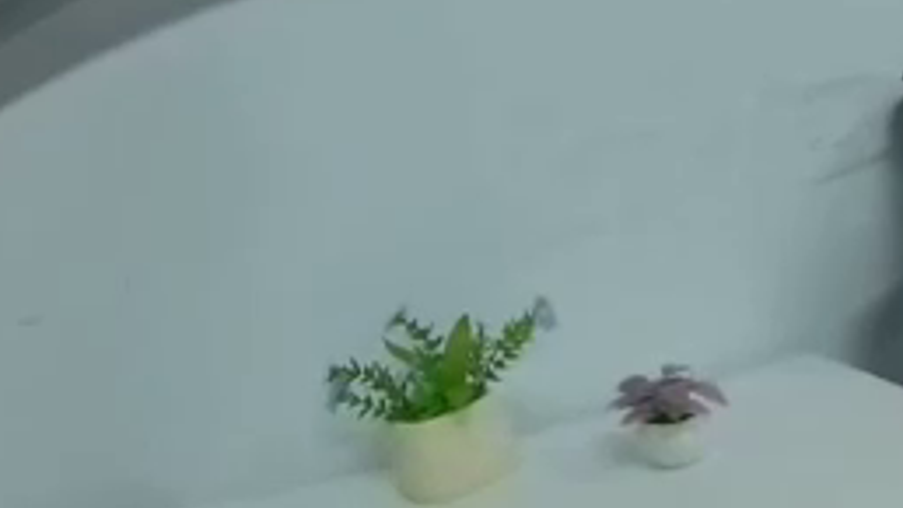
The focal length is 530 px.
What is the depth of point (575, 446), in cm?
51.0
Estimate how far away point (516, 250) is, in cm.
57.0
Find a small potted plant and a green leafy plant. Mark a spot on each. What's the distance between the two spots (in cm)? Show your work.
Small potted plant: at (666, 408), depth ≈ 39.6 cm
Green leafy plant: at (432, 373), depth ≈ 49.6 cm
Offset in the image plane ≈ 19.0 cm
Depth offset = 49.6 - 39.6 = 10.0 cm
Distance = √(offset in the image plane² + depth offset²) = √(19.0² + 10.0²) = 21.5 cm
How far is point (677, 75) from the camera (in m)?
0.55
